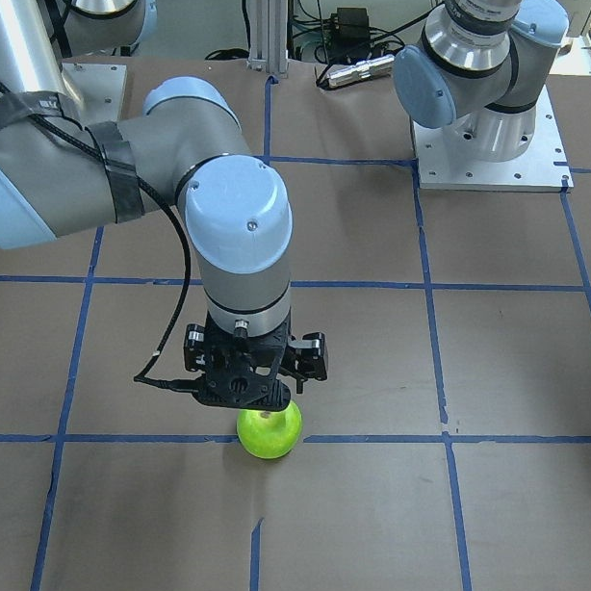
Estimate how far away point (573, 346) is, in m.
0.943
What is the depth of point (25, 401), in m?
0.863
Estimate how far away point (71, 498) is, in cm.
80.2
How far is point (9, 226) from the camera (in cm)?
51.4
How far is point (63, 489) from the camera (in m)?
0.805
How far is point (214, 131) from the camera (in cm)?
53.9
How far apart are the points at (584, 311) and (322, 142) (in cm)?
49.5
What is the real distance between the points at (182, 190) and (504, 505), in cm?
55.2
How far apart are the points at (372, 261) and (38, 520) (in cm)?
56.6
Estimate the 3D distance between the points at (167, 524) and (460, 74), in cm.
67.4
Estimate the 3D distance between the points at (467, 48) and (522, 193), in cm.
30.7
